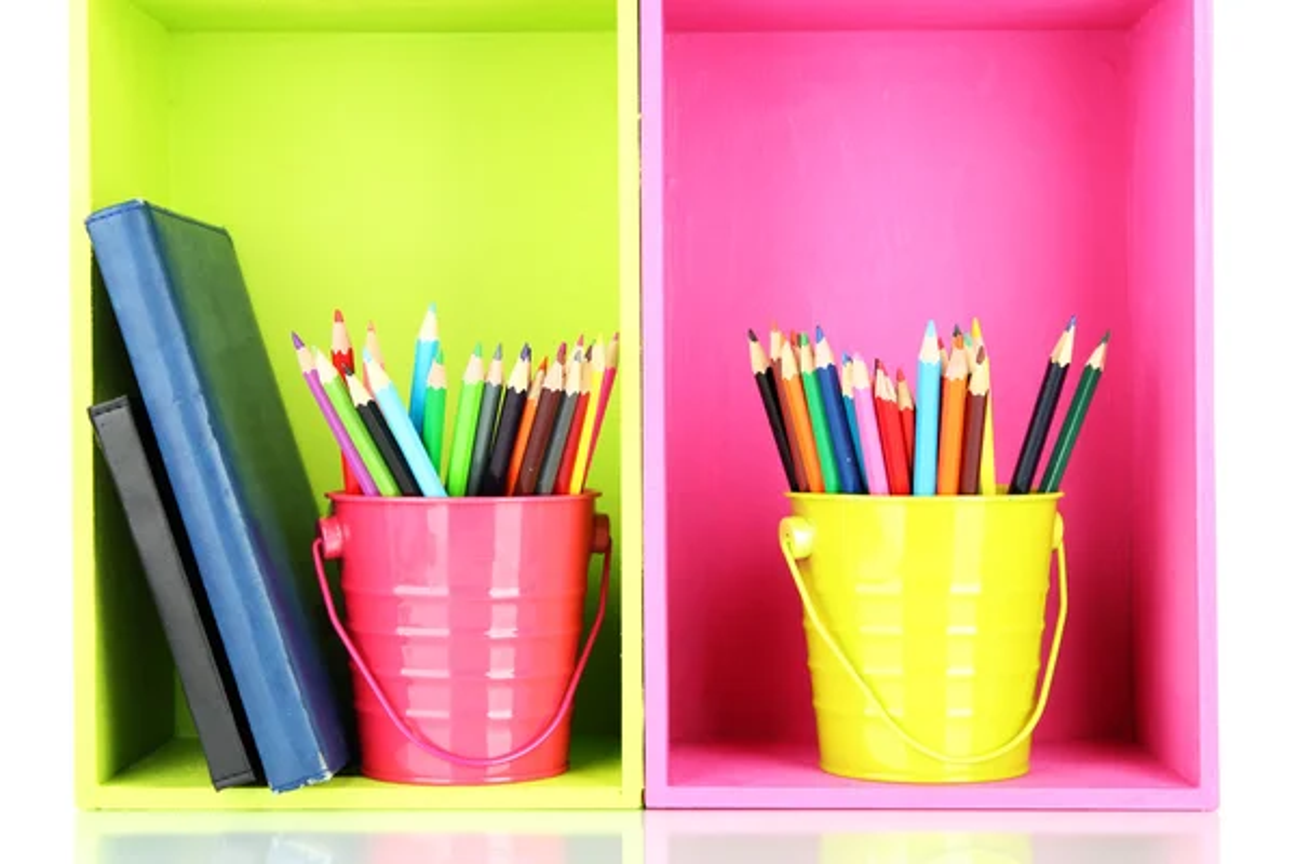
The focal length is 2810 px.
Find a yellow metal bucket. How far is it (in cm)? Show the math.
Pixel: (927, 629)
Endpoints: (914, 497), (940, 783)
Size in the image = √((940 - 914)² + (783 - 497)²) = 287 px
True size ≈ 10.4 cm
Depth = focal length · true size / size in the image = 2810 · 10.4 / 287 = 101.8 cm
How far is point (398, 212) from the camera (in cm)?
115.2
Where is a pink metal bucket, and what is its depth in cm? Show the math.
Pixel: (463, 629)
Endpoints: (463, 500), (465, 785)
Size in the image = √((465 - 463)² + (785 - 500)²) = 285 px
True size ≈ 10.4 cm
Depth = focal length · true size / size in the image = 2810 · 10.4 / 285 = 102.5 cm
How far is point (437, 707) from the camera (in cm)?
102.0
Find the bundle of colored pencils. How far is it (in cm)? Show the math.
Pixel: (903, 417)
Endpoints: (765, 409), (1081, 422)
Size in the image = √((1081 - 765)² + (422 - 409)²) = 316 px
True size ≈ 11.6 cm
Depth = focal length · true size / size in the image = 2810 · 11.6 / 316 = 103.2 cm
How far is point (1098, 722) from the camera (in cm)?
113.3
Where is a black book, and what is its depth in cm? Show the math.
Pixel: (176, 590)
Endpoints: (111, 400), (245, 785)
Size in the image = √((245 - 111)² + (785 - 400)²) = 408 px
True size ≈ 14.6 cm
Depth = focal length · true size / size in the image = 2810 · 14.6 / 408 = 100.6 cm
